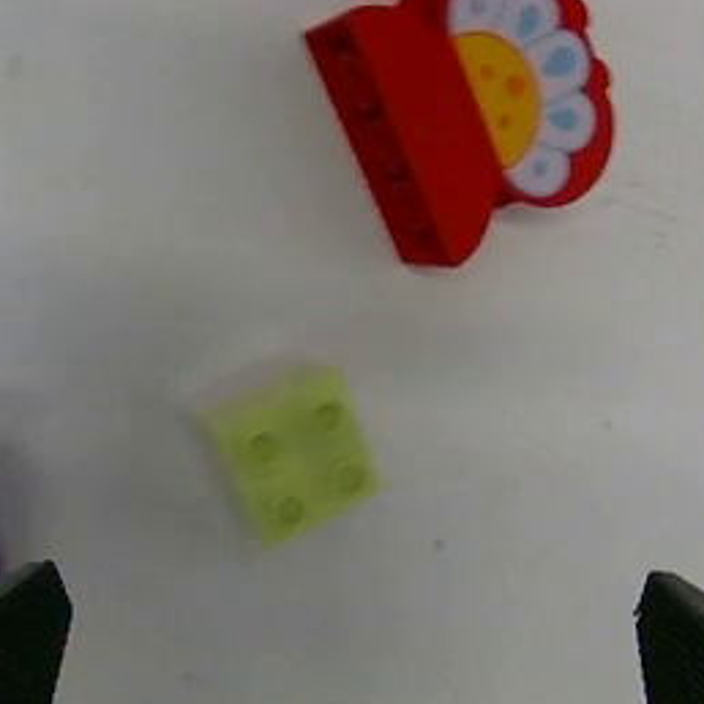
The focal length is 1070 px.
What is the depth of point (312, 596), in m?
0.294
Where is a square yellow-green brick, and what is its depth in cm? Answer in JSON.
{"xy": [293, 446], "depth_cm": 24.1}
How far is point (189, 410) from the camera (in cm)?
27.0
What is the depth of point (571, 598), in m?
0.330
